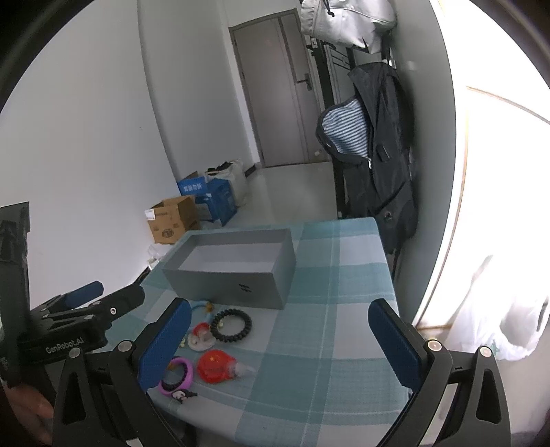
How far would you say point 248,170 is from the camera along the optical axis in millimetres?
2335

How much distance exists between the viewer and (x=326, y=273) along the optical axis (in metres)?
0.294

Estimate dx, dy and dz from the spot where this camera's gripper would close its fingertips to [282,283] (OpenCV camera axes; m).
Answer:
(0.001, 0.020, 0.126)

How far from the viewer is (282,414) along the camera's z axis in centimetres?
14.3

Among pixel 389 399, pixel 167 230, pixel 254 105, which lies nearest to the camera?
pixel 389 399

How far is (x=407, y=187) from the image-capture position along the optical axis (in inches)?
14.76

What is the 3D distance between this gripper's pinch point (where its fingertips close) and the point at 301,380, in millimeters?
115

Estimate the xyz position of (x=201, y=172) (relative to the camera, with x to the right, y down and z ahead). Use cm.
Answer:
(-63.6, -52.1, 157.5)

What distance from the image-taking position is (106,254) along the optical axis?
0.797 meters

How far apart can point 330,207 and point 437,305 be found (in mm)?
1053

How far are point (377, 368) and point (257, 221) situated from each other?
4.182 feet

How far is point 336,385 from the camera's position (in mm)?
158

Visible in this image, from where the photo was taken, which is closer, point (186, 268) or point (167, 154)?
point (186, 268)

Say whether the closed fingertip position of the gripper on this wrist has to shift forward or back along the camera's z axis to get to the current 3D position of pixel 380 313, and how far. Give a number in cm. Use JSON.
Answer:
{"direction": "back", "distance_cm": 4.4}

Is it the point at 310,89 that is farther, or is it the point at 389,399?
the point at 310,89

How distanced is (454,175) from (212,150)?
1.834m

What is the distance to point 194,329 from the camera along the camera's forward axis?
22.4 cm

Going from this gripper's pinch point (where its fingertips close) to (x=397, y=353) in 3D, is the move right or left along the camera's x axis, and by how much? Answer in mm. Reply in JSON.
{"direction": "right", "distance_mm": 47}

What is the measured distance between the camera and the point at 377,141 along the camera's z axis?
361 mm

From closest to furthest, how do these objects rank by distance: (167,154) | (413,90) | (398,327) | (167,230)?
(398,327) → (413,90) → (167,230) → (167,154)

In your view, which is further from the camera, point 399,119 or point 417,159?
point 417,159

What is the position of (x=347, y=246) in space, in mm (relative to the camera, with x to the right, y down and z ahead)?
(109, 16, 333)

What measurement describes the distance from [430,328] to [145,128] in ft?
5.285

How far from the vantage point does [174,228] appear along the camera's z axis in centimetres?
100.9

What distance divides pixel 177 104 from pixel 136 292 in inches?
63.65

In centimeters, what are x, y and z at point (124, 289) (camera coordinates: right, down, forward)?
(-12.4, 4.2, 13.1)

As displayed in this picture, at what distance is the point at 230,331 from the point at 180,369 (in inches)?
3.27
